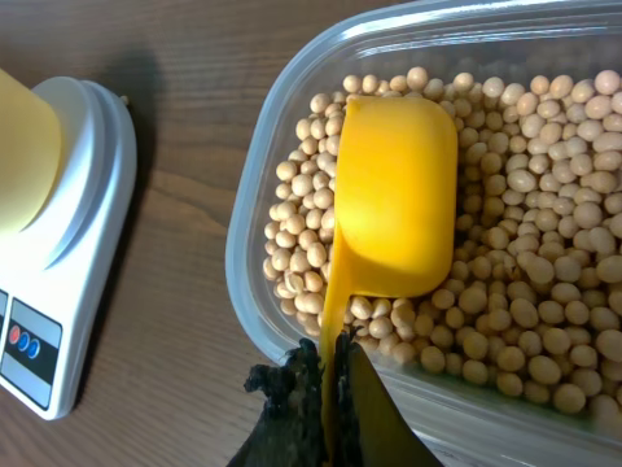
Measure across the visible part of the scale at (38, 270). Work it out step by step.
Real span ≈ 21.6 cm
Edge pixels: (6, 388), (91, 81)
Span in pixels = √((91 − 6)² + (388 − 81)²) = 319 px
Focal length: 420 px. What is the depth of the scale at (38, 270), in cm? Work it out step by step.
Distance from the camera = focal length × real span ÷ span in pixels = 420 × 21.6 ÷ 319 = 28.4 cm
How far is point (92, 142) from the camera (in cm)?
25.5
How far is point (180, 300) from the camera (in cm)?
24.4
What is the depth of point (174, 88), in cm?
28.7
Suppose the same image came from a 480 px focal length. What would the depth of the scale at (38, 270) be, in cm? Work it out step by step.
Distance from the camera = focal length × real span ÷ span in pixels = 480 × 21.6 ÷ 319 = 32.5 cm
